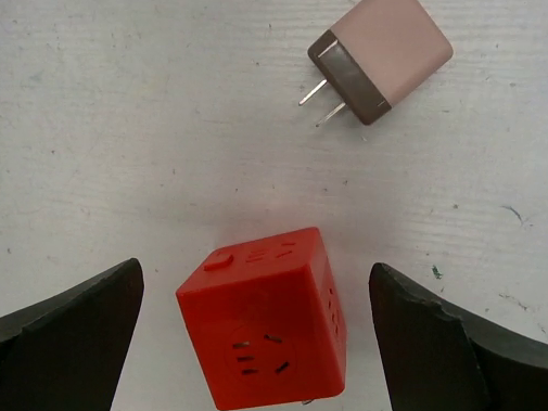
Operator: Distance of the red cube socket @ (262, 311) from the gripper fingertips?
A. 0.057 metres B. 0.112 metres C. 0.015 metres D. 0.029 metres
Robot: D
